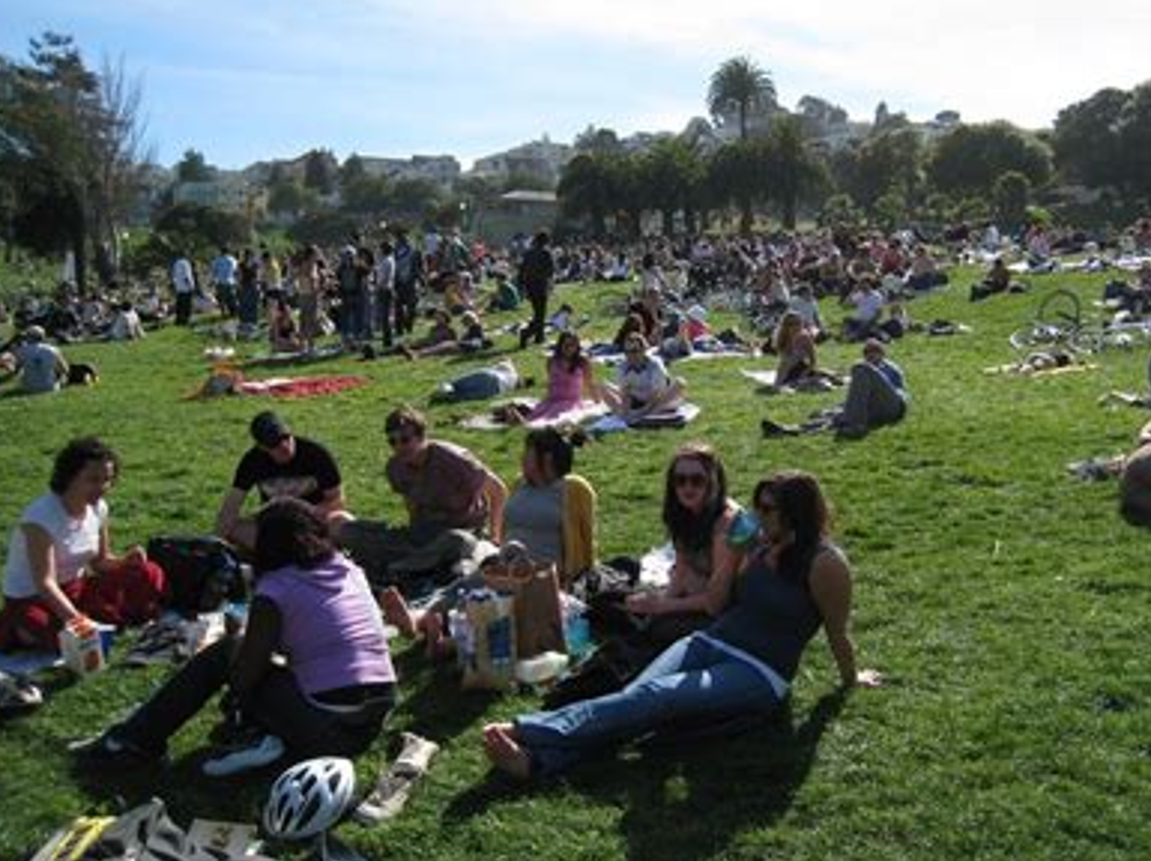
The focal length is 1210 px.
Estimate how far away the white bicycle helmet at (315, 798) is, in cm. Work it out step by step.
Opposite edges: (266, 798), (356, 798)
True span ≈ 29.7 cm
Span in pixels = 356 - 266 = 90 px
Depth = focal length × true span / span in pixels = 1210 × 29.7 / 90 = 399.3 cm
